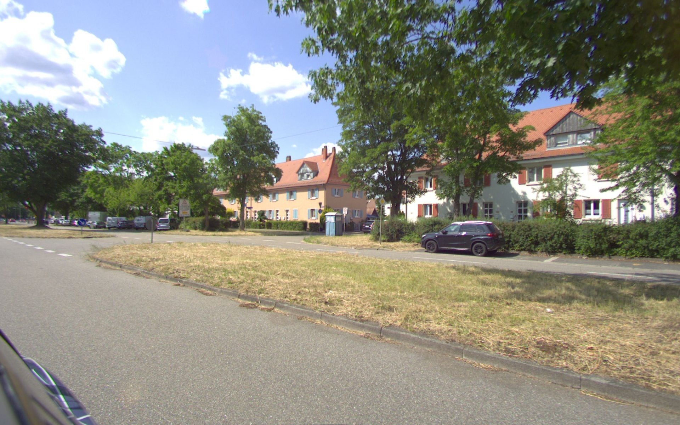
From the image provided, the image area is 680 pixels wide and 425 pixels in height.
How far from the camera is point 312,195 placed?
49626 millimetres

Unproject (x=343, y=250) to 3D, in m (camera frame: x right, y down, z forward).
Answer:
(0.58, 2.42, 22.28)

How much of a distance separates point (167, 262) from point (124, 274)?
1583 mm

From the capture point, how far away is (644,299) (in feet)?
19.4

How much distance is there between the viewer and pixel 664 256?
14.2m

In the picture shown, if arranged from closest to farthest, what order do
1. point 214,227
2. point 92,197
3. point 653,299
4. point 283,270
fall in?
point 653,299 < point 283,270 < point 214,227 < point 92,197

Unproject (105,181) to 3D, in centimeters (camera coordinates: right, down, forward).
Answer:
(-4734, -604, 7290)

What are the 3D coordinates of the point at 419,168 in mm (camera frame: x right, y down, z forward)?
(6372, -3133, 26450)

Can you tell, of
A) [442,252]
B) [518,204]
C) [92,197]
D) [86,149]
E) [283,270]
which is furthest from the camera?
[92,197]

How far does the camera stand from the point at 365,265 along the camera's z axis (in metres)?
10.4

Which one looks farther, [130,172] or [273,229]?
[130,172]

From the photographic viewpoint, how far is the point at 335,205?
48.3m

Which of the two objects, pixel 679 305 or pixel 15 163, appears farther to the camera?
pixel 15 163

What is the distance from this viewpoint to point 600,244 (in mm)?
15565

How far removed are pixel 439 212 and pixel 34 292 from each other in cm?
3173

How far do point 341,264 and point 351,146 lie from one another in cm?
2206

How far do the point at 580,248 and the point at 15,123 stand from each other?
5942cm

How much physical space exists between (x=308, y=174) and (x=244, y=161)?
15.4 metres

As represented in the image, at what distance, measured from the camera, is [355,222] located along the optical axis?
5095cm

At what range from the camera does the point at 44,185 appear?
45019mm

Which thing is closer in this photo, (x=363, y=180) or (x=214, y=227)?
(x=363, y=180)

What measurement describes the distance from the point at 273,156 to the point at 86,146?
89.5 ft

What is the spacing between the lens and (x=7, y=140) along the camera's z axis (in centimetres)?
4387
